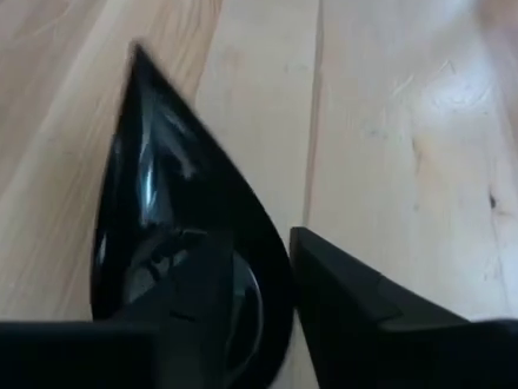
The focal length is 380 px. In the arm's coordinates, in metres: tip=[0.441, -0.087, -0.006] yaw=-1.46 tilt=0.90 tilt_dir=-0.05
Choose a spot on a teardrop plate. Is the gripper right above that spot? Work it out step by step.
Teardrop plate: at (163, 219)
Spot straight below the gripper: (261, 250)
Error right in the image ~ -0.029 m
Error up in the image ~ 0.003 m
Image right, in the arm's axes = (cos(yaw), sin(yaw)) = (cos(-1.46), sin(-1.46)) = (0.111, -0.994)
Image up, in the arm's axes = (-sin(yaw), cos(yaw)) = (0.994, 0.111)
Move = error right * image right + error up * image up = -0.029 * (0.111, -0.994) + 0.003 * (0.994, 0.111) = (0.000, 0.029) m
New position = tip + move = (0.441, -0.087) + (0.000, 0.029) = (0.441, -0.058) m
Distance to move = sqrt(0.000**2 + 0.029**2) = 0.029 m
Lined up (within 0.02 m)? 0.029 >= 0.02, so no
